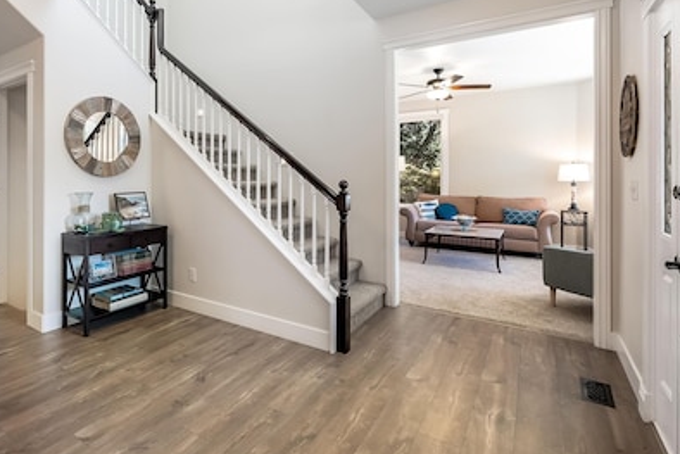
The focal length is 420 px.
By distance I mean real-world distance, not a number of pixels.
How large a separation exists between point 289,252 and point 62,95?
2255 mm

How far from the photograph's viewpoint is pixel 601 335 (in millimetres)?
3471

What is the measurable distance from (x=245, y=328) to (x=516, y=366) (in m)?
1.90

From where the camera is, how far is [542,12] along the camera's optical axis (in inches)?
129

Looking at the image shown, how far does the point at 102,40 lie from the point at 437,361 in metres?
3.73

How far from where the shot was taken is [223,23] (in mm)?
4545

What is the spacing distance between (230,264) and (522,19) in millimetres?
3001

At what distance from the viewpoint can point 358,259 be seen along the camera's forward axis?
422cm

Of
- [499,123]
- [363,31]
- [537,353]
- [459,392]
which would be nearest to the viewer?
[459,392]

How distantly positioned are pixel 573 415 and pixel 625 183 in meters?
1.50

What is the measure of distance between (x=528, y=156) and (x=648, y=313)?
5704mm

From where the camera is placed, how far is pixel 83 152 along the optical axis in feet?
10.4

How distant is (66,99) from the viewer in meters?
3.02

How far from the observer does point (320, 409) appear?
2386 millimetres

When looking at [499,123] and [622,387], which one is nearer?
[622,387]

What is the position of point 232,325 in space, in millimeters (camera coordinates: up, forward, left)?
(-788, 3444, 924)

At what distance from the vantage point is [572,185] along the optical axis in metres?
7.40

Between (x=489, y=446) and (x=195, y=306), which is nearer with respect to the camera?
(x=489, y=446)

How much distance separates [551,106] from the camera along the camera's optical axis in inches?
295

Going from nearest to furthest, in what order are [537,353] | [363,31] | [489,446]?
[489,446] < [537,353] < [363,31]

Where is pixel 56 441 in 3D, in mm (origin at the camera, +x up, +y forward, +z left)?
(-1008, 1903, 1360)

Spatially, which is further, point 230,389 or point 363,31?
point 363,31

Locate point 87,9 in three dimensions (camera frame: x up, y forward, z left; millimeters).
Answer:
(1889, 3109, 2200)
